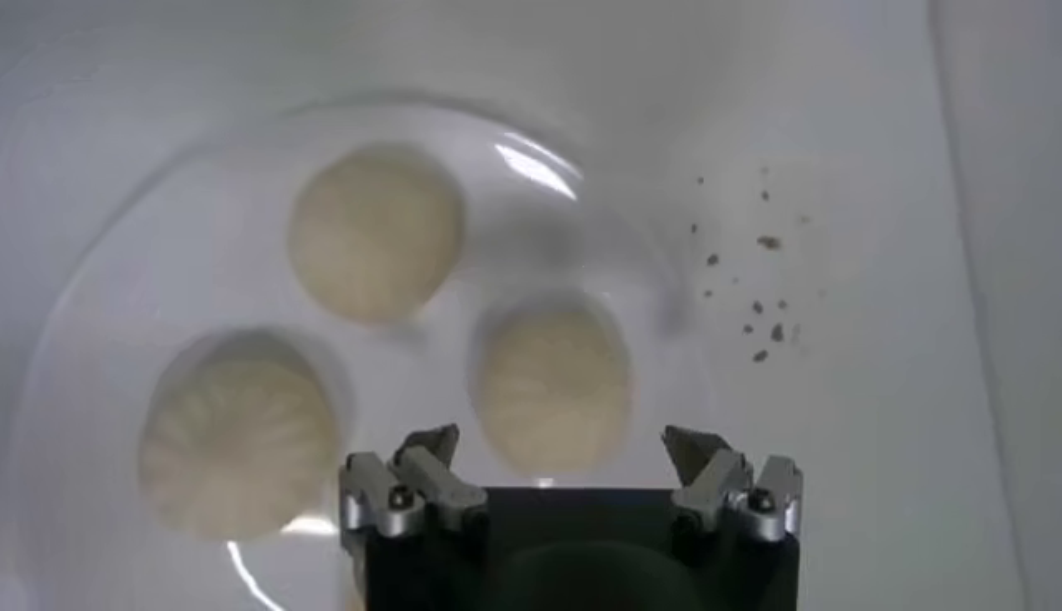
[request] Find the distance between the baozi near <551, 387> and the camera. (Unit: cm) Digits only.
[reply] 29
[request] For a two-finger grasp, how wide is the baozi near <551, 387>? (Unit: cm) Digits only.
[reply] 8
